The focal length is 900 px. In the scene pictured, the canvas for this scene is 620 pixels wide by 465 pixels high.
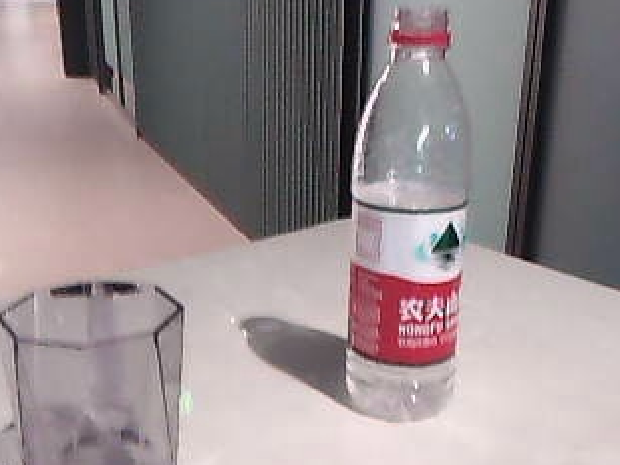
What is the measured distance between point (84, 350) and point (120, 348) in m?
0.015

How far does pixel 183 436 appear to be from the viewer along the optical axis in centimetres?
50.0

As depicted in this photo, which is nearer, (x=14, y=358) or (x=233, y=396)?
(x=14, y=358)

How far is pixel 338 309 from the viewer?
689mm

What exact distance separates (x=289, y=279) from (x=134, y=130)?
186.69 inches

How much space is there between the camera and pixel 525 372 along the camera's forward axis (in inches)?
22.89

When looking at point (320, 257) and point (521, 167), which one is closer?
point (320, 257)

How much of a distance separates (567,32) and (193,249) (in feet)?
6.069

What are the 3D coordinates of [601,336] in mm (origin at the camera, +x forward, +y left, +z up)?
(640, -206, -74)

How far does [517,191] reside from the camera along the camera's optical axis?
1883mm

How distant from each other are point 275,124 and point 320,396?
8.108 ft

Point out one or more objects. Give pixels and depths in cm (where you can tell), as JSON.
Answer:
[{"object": "clear faceted mug", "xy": [92, 408]}, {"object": "white table", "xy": [593, 362], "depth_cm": 59.9}, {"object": "mineral water bottle", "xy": [406, 221]}]

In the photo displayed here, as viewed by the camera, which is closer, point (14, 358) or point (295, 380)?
point (14, 358)

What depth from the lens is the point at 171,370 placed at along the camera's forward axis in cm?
40.1

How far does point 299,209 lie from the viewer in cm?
285.2

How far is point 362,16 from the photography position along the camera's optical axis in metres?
2.327

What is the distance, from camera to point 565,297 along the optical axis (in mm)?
715

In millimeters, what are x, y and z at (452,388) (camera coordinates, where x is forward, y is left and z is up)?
(532, -85, -93)
